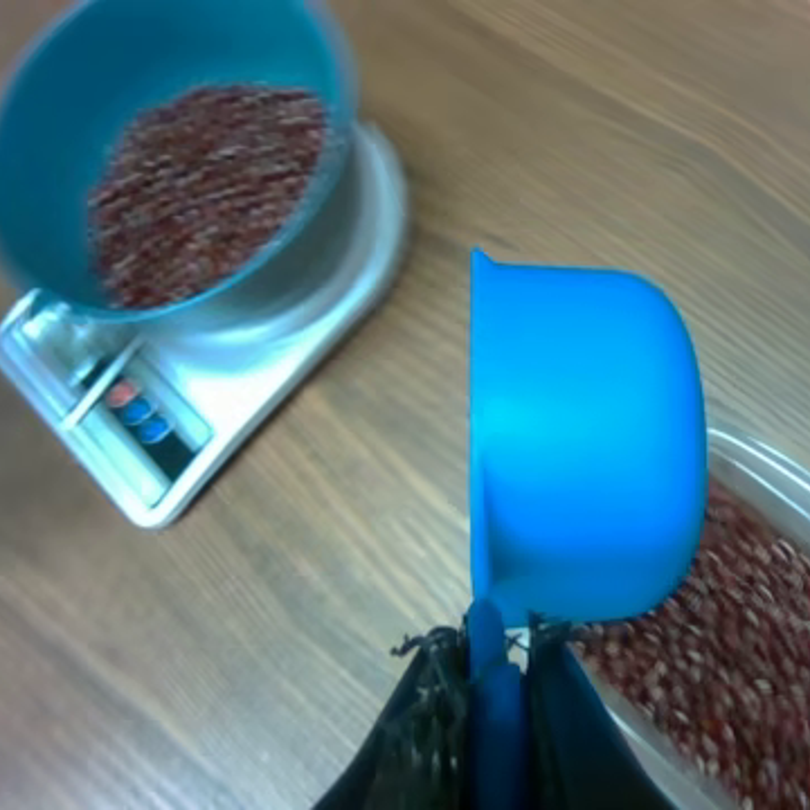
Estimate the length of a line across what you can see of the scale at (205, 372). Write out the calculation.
True span ~ 22.6 cm
Edges: (62, 440), (395, 158)
Span in pixels = sqrt((395 - 62)**2 + (440 - 158)**2) = 436 px
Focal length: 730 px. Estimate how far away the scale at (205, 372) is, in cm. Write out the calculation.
Depth = focal length * true span / span in pixels = 730 * 22.6 / 436 = 37.8 cm
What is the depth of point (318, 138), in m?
0.350
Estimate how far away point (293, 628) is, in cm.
34.4
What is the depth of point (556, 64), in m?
0.401
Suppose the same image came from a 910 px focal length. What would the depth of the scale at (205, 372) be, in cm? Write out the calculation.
Depth = focal length * true span / span in pixels = 910 * 22.6 / 436 = 47.2 cm
